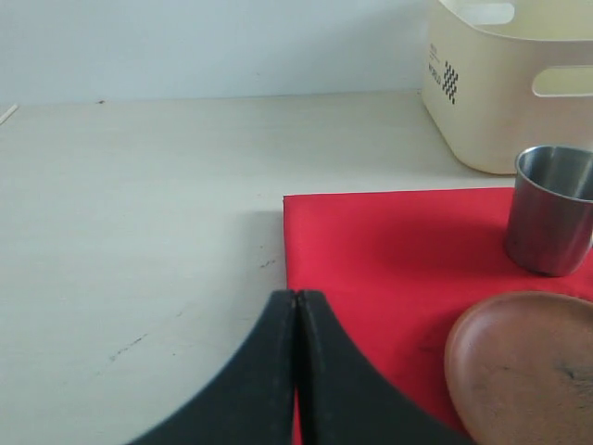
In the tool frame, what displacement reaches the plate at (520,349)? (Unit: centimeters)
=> Right by 14.1 cm, down by 11.8 cm, forward by 13.9 cm
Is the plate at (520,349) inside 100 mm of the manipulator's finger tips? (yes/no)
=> No
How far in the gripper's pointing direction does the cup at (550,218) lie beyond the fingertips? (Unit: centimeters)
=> 19.2 cm
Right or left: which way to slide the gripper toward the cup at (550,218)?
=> Right
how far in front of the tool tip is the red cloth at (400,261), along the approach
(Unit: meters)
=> 0.223 m
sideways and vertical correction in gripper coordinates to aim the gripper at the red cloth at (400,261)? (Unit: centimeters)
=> Right by 8.3 cm, down by 10.0 cm
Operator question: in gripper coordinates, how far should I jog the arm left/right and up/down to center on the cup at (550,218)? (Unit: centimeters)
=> Right by 17.5 cm, down by 5.0 cm
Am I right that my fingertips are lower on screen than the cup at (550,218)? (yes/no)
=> Yes
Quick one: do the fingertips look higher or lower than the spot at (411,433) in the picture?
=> Higher
